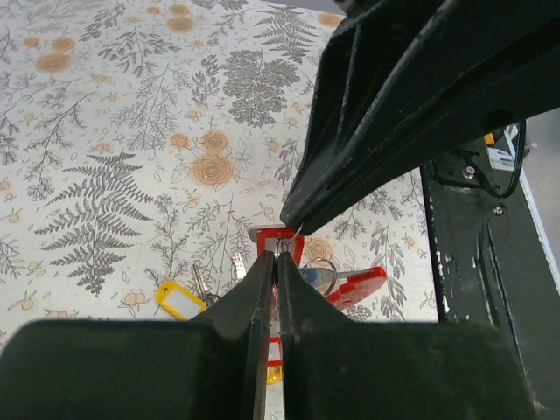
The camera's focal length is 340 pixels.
> To blur out the yellow tag at (173, 297) for privacy, which half of the image can stay sharp, left or right?
right
> As a diptych made by cutting this image in two, which panel shows the yellow tag at (173, 297), left or right?
left
